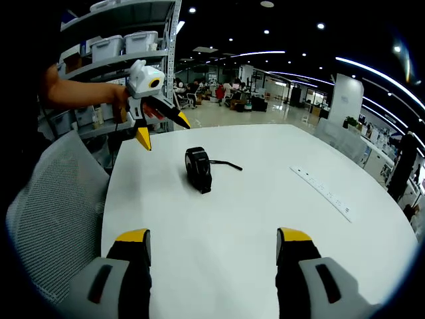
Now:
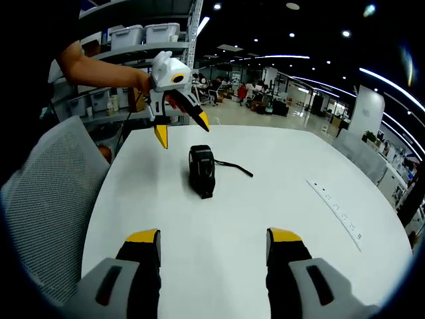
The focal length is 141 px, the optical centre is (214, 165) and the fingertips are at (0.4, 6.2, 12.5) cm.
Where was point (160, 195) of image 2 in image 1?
[162, 196]
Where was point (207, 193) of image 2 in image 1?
[206, 188]
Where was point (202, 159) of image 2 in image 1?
[199, 159]
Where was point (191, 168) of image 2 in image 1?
[188, 168]
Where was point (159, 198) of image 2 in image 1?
[162, 200]
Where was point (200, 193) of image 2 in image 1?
[200, 189]
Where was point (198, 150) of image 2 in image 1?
[194, 152]
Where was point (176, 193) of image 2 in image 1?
[177, 192]
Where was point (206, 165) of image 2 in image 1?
[203, 163]
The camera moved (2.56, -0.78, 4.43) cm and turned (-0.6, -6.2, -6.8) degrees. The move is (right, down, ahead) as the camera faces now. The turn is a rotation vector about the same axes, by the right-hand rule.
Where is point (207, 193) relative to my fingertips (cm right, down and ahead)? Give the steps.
In image 1: (206, 188)
Lens distortion: small
Corrected for the turn = (206, 188) rotated by (0.6, 6.2, 6.8) degrees = (219, 186)
Shift in x = 219 - 207 = 12 px
Pixels from centre = 219 - 214 = 5 px
Depth = (focal length · move right - pixels from centre · move ahead) / shift = (141 · 2.56 - 5 · 4.43) / 12 = (360.96 - 22.15) / 12 = 338.81 / 12 = 28.2 cm
Right of the camera = (x - centre x) · depth / focal length = (207 - 214) · 28.2 / 141 = -1.4 cm
Down from the camera = (y - centre y) · depth / focal length = (193 - 165) · 28.2 / 141 = 5.6 cm
From the fingertips = (right, down, depth) - fingertips = (-1.4, 5.6, 28.2) - (0.4, 6.2, 12.5) = (-1.8, -0.6, 15.7) cm
Would the fingertips close on that exact spot? no
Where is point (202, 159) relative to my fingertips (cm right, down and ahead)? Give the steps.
In image 1: (199, 159)
Lens distortion: small
Corrected for the turn = (199, 159) rotated by (0.6, 6.2, 6.8) degrees = (215, 157)
Shift in x = 215 - 202 = 13 px
Pixels from centre = 215 - 214 = 1 px
Depth = (focal length · move right - pixels from centre · move ahead) / shift = (141 · 2.56 - 1 · 4.43) / 13 = (360.96 - 4.43) / 13 = 356.53 / 13 = 27.4 cm
Right of the camera = (x - centre x) · depth / focal length = (202 - 214) · 27.4 / 141 = -2.3 cm
Down from the camera = (y - centre y) · depth / focal length = (159 - 165) · 27.4 / 141 = -1.2 cm
From the fingertips = (right, down, depth) - fingertips = (-2.3, -1.2, 27.4) - (0.4, 6.2, 12.5) = (-2.7, -7.4, 14.9) cm
Would the fingertips close on that exact spot? no
